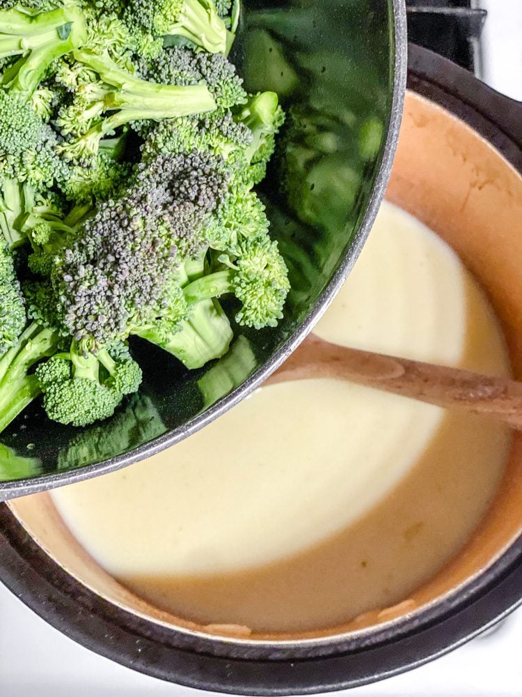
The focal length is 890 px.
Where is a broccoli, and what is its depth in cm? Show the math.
Position in the image: (137, 251)
Endpoints: (74, 337), (208, 155)
Size in pixels = √((208 − 74)² + (337 − 155)²) = 226 px
Real size ≈ 7.2 cm
Depth = focal length × real size ÷ size in pixels = 890 × 7.2 ÷ 226 = 28.4 cm
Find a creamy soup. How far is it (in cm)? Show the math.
Position in the image: (317, 469)
Endpoints: (153, 601), (494, 319)
Size in pixels = √((494 − 153)² + (601 − 319)²) = 442 px
Real size ≈ 19.2 cm
Depth = focal length × real size ÷ size in pixels = 890 × 19.2 ÷ 442 = 38.7 cm
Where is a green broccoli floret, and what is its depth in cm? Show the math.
Position in the image: (120, 105)
Endpoints: (56, 120), (205, 86)
Size in pixels = √((205 − 56)² + (120 − 86)²) = 153 px
Real size ≈ 5.0 cm
Depth = focal length × real size ÷ size in pixels = 890 × 5.0 ÷ 153 = 29.1 cm
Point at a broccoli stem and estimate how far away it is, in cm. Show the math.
Position in the image: (146, 92)
Endpoints: (74, 54), (213, 110)
Size in pixels = √((213 − 74)² + (110 − 54)²) = 150 px
Real size ≈ 4.9 cm
Depth = focal length × real size ÷ size in pixels = 890 × 4.9 ÷ 150 = 29.1 cm
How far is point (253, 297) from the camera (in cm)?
30.1
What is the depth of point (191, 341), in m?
0.312
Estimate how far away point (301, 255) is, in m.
0.315
